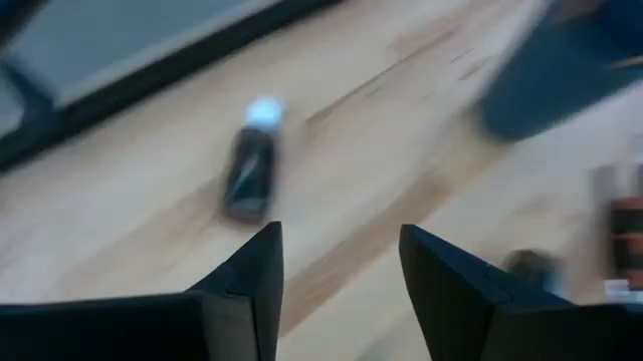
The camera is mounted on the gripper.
> Distance between end-effector fingertips and the white cap @ [264, 113]? Give it in cm.
approx. 17.6 cm
